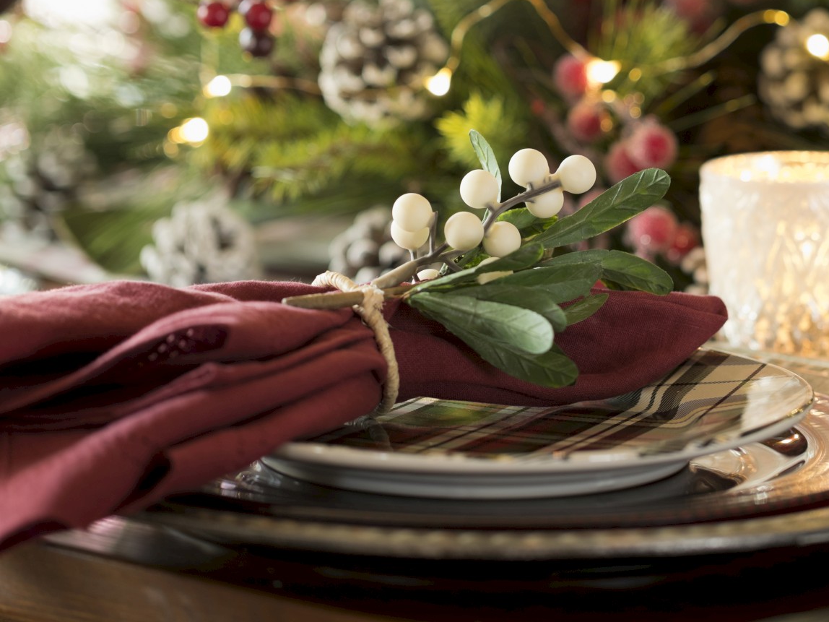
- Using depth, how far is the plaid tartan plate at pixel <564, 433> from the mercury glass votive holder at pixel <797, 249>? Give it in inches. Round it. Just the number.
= 9
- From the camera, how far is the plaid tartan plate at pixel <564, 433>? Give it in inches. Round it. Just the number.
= 30
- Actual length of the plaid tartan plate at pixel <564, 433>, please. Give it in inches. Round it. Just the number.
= 7
